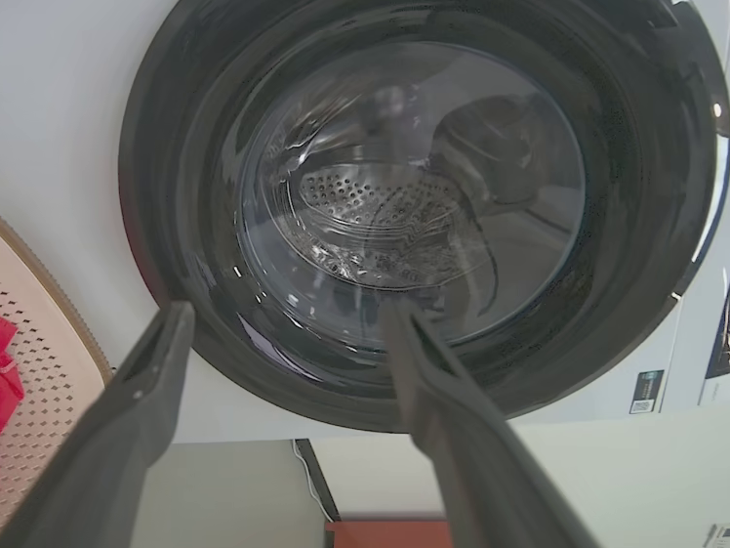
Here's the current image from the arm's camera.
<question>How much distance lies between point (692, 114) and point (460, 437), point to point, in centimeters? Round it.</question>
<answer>About 34 centimeters apart.</answer>
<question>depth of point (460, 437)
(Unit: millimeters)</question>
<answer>Roughly 74 millimeters.</answer>
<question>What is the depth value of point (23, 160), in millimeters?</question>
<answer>Looks like 376 millimeters.</answer>
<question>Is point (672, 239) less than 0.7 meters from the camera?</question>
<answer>yes</answer>
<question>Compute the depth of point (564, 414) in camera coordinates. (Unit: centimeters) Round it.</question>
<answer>Somewhere near 57 centimeters.</answer>
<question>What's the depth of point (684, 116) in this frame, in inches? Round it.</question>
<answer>13 inches, roughly.</answer>
